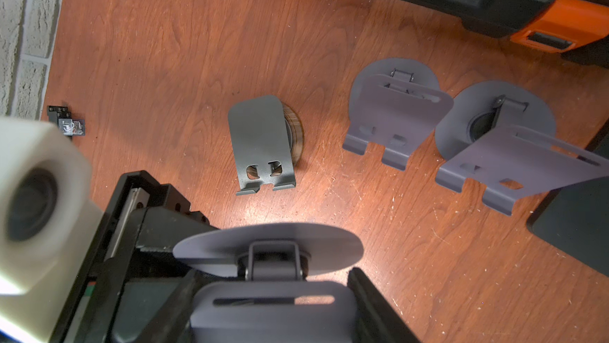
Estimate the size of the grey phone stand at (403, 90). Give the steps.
Real size ≈ 9.1 cm
Opposite edges: (384, 145), (415, 60)
Size in pixels = √((415 - 384)² + (145 - 60)²) = 90 px
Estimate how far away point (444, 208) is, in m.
0.233
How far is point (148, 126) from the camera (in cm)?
36.3
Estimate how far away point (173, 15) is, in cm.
33.5
